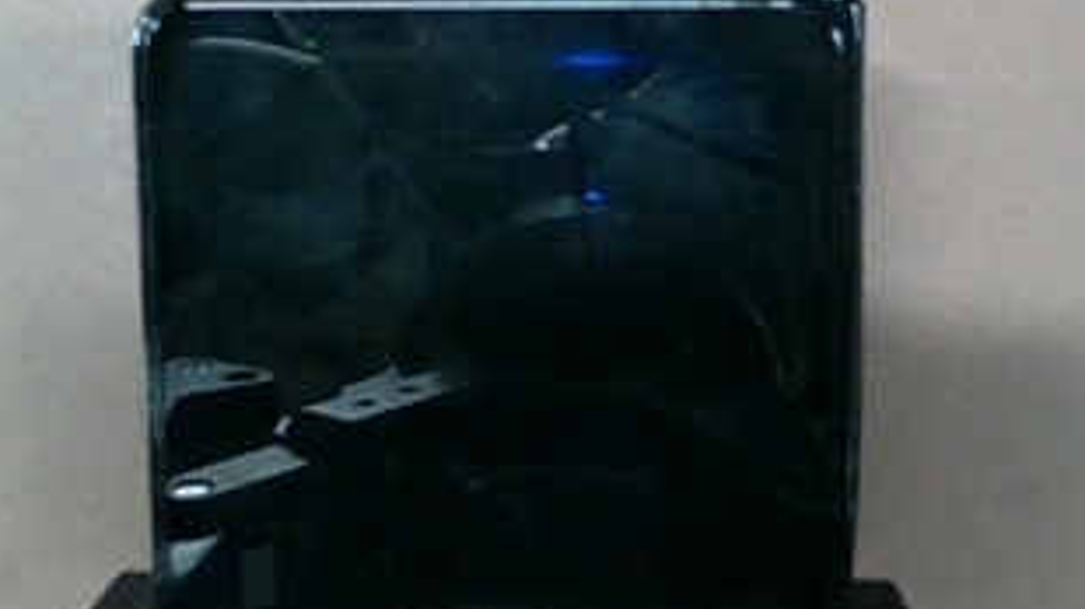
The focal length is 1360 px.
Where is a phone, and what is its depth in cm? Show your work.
Pixel: (505, 243)
Edge pixels: (152, 460), (855, 460)
Apparent span = 855 - 152 = 703 px
Physical span ~ 6.7 cm
Depth = focal length * physical span / apparent span = 1360 * 6.7 / 703 = 13.0 cm
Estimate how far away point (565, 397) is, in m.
0.127
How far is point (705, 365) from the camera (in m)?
0.126
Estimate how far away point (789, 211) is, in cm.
12.5
